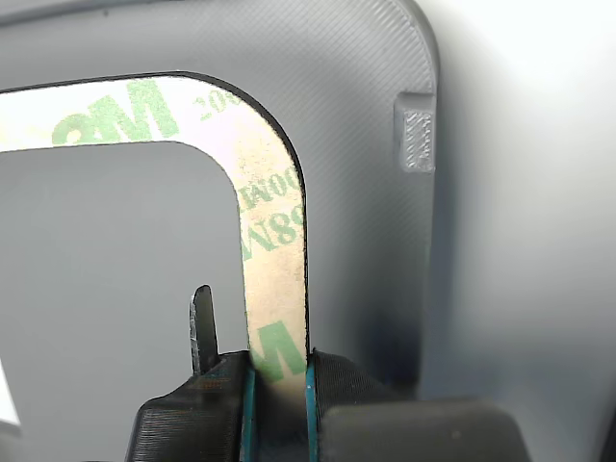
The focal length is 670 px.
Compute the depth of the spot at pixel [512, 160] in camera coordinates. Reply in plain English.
Roughly 7.7 inches.
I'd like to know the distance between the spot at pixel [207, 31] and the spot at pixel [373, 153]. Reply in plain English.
Just about 1.9 inches.
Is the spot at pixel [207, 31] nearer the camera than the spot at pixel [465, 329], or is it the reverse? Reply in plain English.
The spot at pixel [207, 31] is closer to the camera.
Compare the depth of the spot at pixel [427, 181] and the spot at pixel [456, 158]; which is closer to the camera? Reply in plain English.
The spot at pixel [427, 181] is closer to the camera.
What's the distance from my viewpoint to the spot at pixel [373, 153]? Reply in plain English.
5.9 inches from the camera.
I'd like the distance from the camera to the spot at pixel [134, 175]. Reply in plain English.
6.5 inches from the camera.
